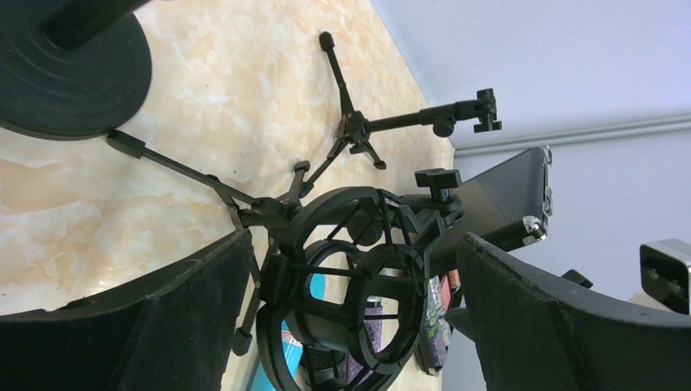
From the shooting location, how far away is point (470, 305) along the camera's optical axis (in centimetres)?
13.5

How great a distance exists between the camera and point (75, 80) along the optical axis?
0.652ft

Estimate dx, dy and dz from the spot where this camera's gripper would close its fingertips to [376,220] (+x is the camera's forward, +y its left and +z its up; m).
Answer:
(0.018, -0.012, 0.008)

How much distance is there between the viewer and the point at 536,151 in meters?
0.623

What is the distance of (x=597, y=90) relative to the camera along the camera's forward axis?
73.3cm

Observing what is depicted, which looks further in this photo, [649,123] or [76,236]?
[649,123]

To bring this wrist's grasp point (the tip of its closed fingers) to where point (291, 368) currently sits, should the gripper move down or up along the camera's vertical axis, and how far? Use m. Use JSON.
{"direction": "down", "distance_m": 0.134}

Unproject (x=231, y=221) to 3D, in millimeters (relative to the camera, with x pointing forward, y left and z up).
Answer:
(309, 106, -22)

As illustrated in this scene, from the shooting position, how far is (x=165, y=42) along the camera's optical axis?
0.265 m

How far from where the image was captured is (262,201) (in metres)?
0.263

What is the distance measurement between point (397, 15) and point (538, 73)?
31.7 cm

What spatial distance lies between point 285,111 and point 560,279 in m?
0.332

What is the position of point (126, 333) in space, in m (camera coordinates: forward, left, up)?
(0.068, 0.044, -0.027)

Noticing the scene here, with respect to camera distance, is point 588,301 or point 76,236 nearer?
point 588,301

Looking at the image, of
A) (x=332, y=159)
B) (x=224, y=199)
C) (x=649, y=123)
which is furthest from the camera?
(x=649, y=123)

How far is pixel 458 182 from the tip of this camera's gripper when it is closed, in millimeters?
81

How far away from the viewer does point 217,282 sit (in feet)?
0.370

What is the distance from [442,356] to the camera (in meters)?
0.632

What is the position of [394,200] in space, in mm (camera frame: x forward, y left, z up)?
(168, -21, -2)

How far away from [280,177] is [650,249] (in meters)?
0.317

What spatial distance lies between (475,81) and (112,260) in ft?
2.425

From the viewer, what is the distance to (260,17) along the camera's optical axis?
1.162 ft

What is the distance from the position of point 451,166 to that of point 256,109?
0.677 metres

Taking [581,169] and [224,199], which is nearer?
[224,199]

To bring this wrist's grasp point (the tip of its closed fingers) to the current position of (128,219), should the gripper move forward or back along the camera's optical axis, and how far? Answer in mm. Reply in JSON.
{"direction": "forward", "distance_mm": 86}

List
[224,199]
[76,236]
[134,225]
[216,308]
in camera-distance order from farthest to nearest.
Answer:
[224,199] → [134,225] → [76,236] → [216,308]

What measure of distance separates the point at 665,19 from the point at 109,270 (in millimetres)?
825
